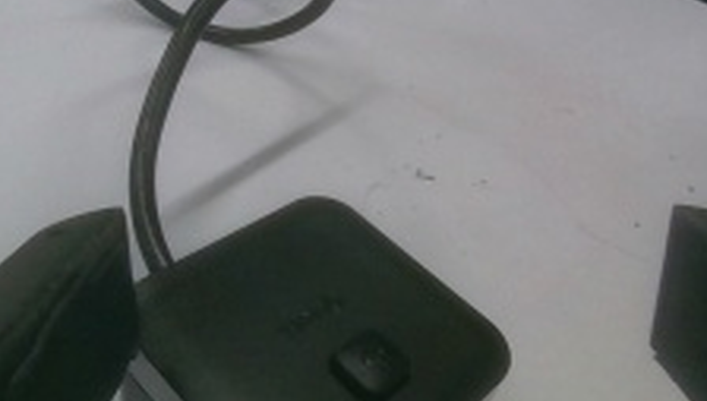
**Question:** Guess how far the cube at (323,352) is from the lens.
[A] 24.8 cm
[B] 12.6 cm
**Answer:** B

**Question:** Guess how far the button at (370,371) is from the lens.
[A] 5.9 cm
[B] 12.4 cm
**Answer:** B

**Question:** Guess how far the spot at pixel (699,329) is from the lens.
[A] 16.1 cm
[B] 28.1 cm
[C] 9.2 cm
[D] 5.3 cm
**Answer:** C

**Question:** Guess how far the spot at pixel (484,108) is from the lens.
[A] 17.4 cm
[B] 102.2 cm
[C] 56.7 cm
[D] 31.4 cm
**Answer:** D

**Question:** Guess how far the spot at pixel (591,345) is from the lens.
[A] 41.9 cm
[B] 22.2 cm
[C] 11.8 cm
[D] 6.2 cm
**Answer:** B

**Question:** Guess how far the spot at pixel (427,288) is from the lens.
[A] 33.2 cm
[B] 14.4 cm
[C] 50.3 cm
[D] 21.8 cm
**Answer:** B

